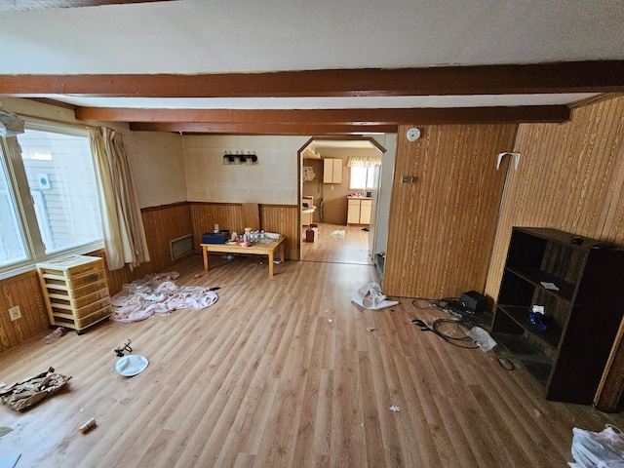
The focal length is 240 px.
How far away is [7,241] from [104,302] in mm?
972

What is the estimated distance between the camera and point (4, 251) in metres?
2.23

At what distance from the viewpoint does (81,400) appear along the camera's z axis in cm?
173

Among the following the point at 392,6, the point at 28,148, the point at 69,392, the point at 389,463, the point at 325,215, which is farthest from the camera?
the point at 325,215

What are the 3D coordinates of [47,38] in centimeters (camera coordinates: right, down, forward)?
(-133, -99, 123)

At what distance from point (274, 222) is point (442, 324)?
10.4 ft

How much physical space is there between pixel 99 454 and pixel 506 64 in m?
3.22

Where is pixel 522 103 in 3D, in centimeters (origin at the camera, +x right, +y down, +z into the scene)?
(185, -114, 214)

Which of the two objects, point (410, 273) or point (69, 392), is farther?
point (410, 273)

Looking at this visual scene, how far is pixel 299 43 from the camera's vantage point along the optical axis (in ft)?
3.97

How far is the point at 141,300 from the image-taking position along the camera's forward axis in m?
3.04

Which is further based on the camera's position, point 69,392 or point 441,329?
point 441,329

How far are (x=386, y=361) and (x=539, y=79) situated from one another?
2263mm

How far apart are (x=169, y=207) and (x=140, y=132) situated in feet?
4.00

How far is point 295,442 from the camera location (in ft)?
4.87

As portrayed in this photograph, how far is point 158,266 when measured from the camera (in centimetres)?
404

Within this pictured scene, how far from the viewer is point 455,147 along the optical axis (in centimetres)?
284

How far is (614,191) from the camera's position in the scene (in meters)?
1.68

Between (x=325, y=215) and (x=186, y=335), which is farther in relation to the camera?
(x=325, y=215)

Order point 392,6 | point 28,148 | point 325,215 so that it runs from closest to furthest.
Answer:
point 392,6
point 28,148
point 325,215

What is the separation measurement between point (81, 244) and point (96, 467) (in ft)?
8.30

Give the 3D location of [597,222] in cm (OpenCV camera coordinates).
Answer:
(209, -8, 179)

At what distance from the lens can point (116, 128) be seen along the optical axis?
3.29 m
